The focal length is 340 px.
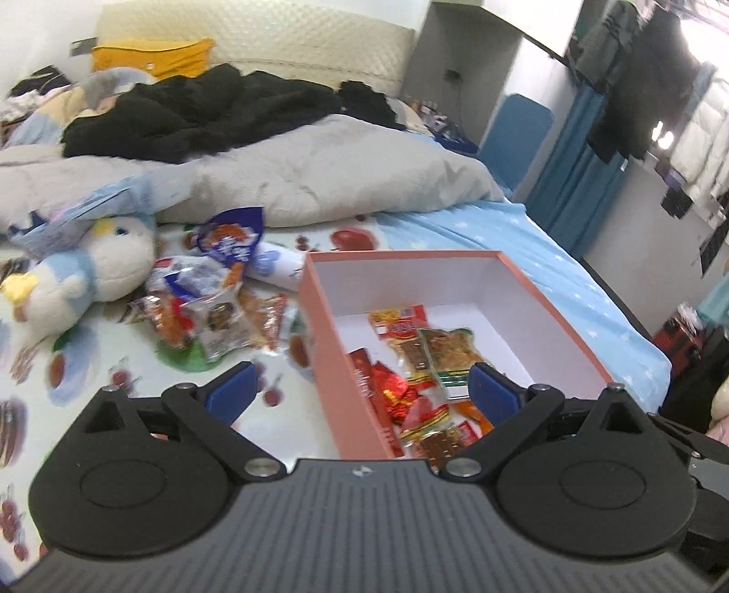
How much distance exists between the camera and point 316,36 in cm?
146.7

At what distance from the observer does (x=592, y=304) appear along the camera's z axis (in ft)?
2.40

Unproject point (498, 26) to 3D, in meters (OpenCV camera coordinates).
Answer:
(0.777, -1.515, 1.440)

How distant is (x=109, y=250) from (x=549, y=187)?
2643 millimetres

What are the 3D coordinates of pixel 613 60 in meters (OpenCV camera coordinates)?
(1.160, -1.052, 0.990)

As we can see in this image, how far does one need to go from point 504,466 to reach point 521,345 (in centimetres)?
50.6

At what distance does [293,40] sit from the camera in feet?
4.73

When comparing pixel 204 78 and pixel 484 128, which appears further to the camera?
pixel 484 128

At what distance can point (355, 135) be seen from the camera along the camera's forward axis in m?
0.85

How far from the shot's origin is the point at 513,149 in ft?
5.48

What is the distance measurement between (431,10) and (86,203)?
6.928 feet

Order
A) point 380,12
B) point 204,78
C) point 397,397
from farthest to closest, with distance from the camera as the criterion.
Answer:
point 380,12 → point 204,78 → point 397,397

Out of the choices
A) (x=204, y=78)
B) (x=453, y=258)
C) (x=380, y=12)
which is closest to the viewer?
(x=453, y=258)

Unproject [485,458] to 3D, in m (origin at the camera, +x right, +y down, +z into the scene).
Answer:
(0.026, 0.036, 0.062)

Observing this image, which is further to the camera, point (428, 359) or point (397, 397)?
point (428, 359)

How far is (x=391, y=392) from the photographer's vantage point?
40.7 centimetres

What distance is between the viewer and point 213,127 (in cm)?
63.8

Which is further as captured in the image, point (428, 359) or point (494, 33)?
point (494, 33)

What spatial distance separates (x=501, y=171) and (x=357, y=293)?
1.66m

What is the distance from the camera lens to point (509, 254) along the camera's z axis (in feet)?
2.57

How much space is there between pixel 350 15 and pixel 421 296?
5.801 ft

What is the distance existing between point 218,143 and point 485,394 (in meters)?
0.72

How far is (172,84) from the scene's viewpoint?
2.275 feet
